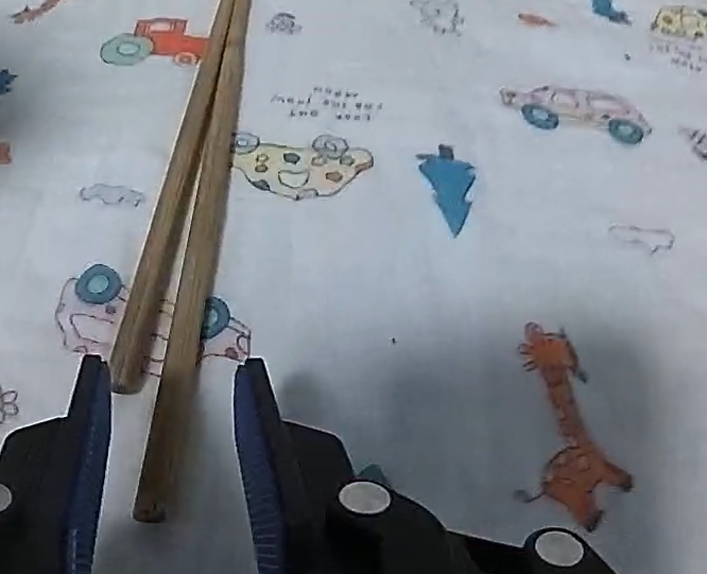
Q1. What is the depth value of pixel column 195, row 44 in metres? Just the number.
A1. 0.237

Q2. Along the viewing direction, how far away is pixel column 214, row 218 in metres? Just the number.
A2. 0.181

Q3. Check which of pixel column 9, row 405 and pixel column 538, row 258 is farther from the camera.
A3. pixel column 538, row 258

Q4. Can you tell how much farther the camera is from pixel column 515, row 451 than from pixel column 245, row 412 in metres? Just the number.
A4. 0.037

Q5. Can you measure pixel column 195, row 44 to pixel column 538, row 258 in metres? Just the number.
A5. 0.153

